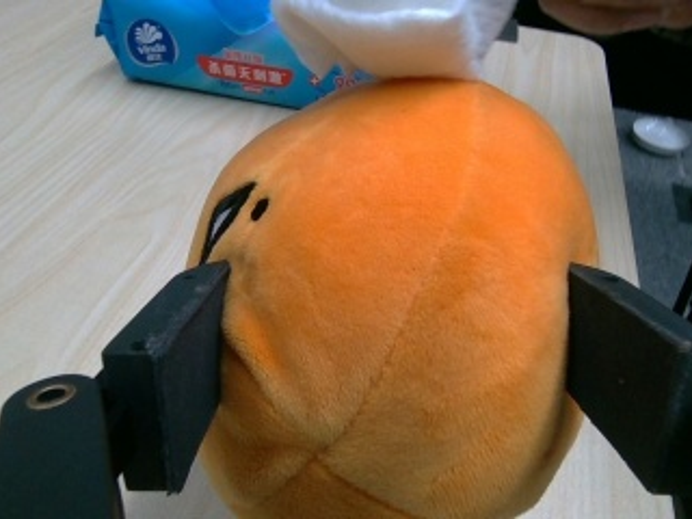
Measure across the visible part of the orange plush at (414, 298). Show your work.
Physical size ≈ 5.7 cm
Edge pixels: (226, 301), (565, 297)
Apparent size = √((565 − 226)² + (301 − 297)²) = 339 px
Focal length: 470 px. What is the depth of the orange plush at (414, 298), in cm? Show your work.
Depth = focal length × physical size / apparent size = 470 × 5.7 / 339 = 7.9 cm
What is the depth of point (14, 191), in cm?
24.2
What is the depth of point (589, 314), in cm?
7.8
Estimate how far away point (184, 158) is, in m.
0.267
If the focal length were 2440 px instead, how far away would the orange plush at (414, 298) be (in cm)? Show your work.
Depth = focal length × physical size / apparent size = 2440 × 5.7 / 339 = 41.0 cm
